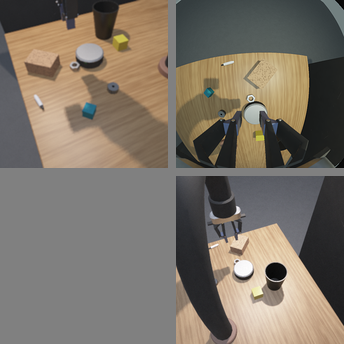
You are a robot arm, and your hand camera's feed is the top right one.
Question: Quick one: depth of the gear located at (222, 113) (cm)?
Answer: The depth is 24.0 centimetres.

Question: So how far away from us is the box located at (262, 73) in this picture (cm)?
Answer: Depth: 22.4 centimetres.

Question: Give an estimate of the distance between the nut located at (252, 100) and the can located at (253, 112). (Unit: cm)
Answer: About 4.4 centimetres.

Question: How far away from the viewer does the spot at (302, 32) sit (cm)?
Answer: I'd say 94.3 centimetres.

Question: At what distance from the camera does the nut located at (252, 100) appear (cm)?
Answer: It's roughly 25.8 centimetres from the lens.

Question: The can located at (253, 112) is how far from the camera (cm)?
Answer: Its depth is about 23.5 centimetres.

